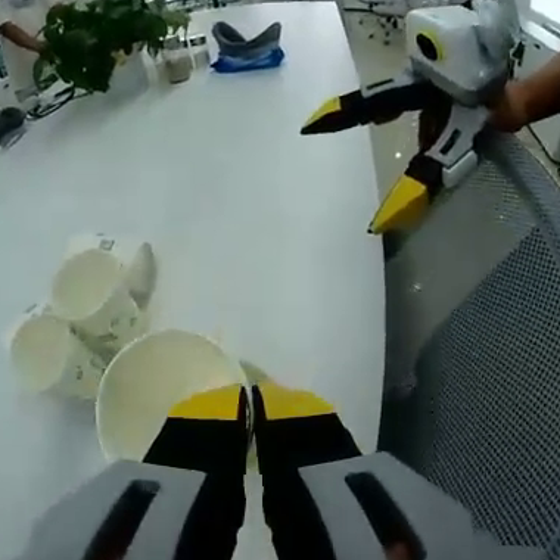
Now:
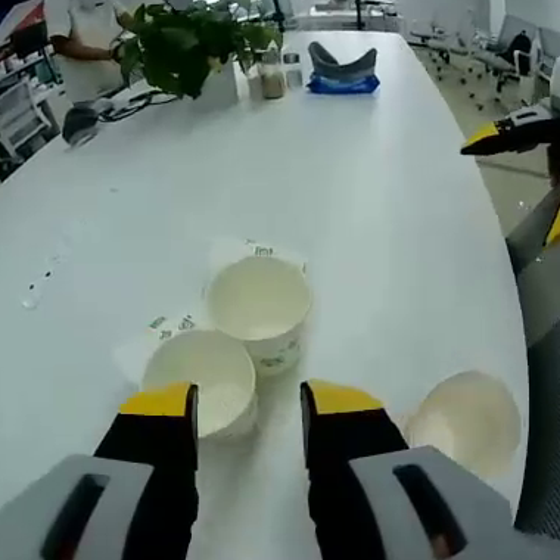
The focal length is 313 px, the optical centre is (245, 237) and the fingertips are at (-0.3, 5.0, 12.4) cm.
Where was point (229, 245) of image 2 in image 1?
[83, 237]
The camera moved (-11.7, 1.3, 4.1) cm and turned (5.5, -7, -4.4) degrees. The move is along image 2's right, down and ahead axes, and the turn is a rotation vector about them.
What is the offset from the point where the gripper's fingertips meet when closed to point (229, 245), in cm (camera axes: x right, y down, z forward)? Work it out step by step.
Match in image 1: (83, 237)
Lens distortion: too large to triangulate
Depth by eye ≈ 27.8 cm
Right of the camera = (x − centre x) × depth / focal length = (229 − 245) × 27.8 / 313 = -1.4 cm
Down from the camera = (y − centre y) × depth / focal length = (245 − 237) × 27.8 / 313 = 0.7 cm
Offset = (right, down, depth) − fingertips = (-1.4, 0.7, 27.8) − (-0.3, 5.0, 12.4) = (-1.1, -4.3, 15.4) cm
Between the fingers? no
